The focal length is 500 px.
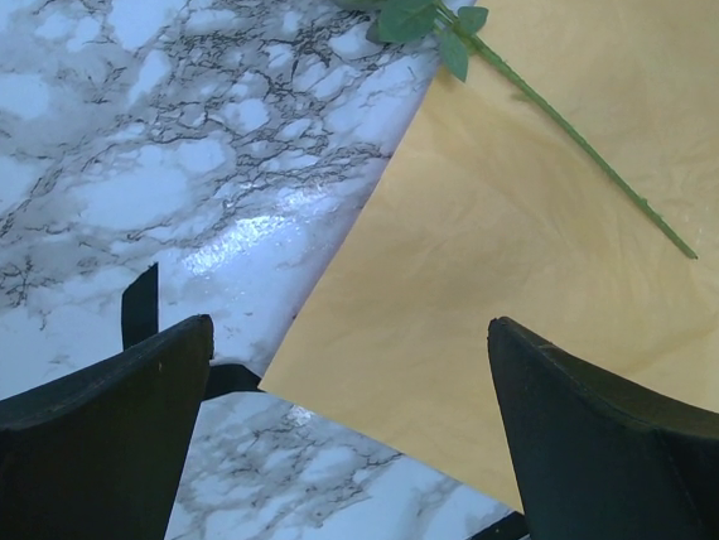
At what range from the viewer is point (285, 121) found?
13.54 inches

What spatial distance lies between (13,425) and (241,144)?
0.296 m

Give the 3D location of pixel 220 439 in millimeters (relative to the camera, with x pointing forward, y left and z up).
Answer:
(366, 103, -125)

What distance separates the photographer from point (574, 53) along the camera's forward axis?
0.343 metres

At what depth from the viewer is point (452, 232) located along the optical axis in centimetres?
34.0

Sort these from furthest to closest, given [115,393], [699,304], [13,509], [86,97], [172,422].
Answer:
[699,304], [86,97], [172,422], [115,393], [13,509]

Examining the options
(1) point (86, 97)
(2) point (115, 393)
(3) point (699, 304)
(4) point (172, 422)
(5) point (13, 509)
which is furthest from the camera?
(3) point (699, 304)

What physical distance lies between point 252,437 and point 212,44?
28.0 cm

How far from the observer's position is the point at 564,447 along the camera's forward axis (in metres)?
0.094

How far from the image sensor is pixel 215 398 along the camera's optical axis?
0.362 meters

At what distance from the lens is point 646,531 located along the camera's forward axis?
0.068 metres

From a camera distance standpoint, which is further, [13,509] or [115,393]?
[115,393]

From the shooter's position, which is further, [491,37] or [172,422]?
[491,37]

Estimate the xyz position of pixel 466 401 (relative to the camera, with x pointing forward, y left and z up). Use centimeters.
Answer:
(36.6, -7.9, -9.8)

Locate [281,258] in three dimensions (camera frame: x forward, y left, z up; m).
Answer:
(0.354, 0.055, 0.009)

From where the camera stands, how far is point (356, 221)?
1.080ft

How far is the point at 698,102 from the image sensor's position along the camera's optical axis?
0.354m

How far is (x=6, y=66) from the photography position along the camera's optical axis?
1.086 ft

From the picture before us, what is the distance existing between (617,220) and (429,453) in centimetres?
22.3

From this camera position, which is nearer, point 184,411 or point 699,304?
point 184,411

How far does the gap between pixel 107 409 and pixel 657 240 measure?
386 mm

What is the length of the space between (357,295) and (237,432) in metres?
0.137

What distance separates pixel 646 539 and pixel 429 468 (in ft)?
1.077
